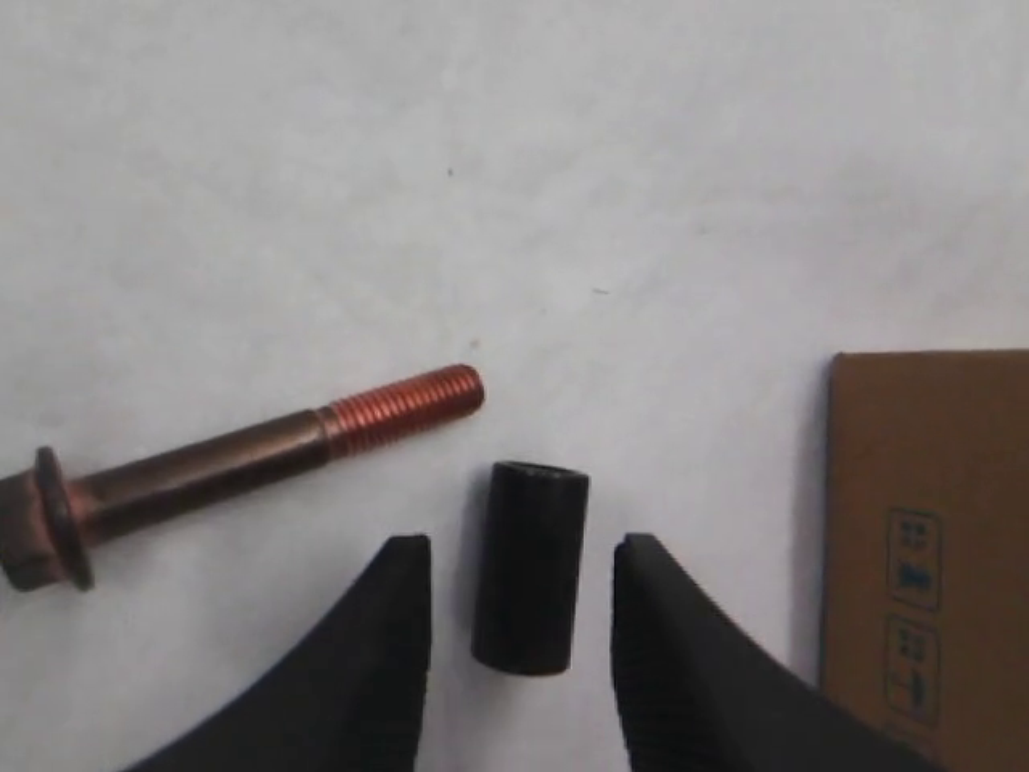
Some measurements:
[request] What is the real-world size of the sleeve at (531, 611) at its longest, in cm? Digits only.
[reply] 3.5
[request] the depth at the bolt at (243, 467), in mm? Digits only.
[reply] 120
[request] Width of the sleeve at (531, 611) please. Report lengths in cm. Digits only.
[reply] 1.7
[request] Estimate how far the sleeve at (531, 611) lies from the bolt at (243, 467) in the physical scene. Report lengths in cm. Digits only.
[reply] 5.3
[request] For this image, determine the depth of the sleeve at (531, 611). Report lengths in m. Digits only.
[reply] 0.133
